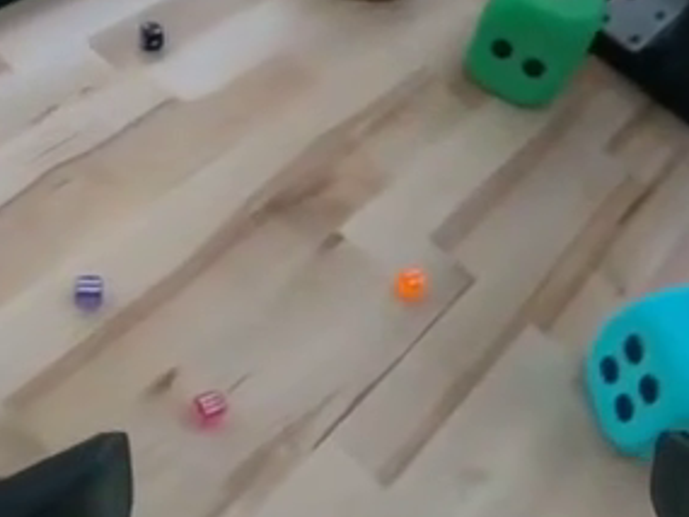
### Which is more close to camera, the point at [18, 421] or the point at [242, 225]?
the point at [18, 421]

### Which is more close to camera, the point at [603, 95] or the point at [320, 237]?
the point at [320, 237]

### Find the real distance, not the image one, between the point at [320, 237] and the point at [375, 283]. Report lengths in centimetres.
approx. 4.6cm

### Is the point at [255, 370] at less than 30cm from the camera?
nope

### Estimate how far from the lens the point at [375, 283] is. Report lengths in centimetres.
approx. 49.2cm

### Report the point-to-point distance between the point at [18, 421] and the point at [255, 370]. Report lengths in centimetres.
approx. 12.7cm

